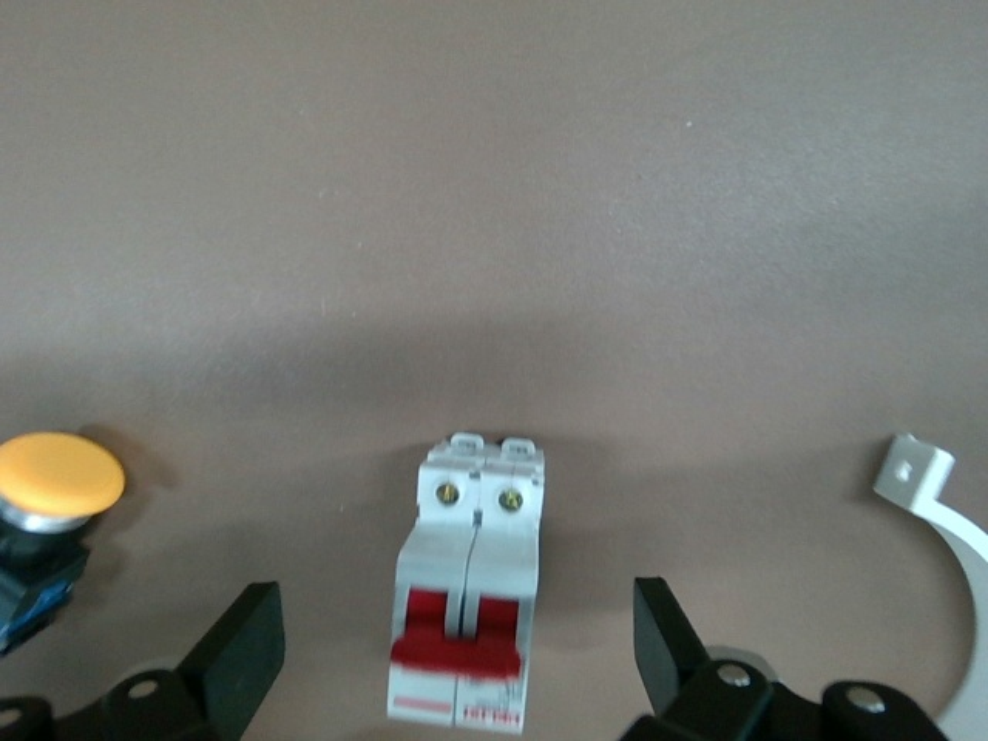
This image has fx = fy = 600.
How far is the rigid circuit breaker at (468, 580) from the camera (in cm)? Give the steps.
Real size ≈ 3.5 cm
Opposite edges: (396, 573), (536, 588)
Apparent size = √((536 − 396)² + (588 − 573)²) = 141 px
Depth = focal length × real size / apparent size = 600 × 3.5 / 141 = 14.9 cm
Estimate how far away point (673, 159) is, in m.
0.192
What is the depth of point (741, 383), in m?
0.199
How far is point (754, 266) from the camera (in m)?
0.194
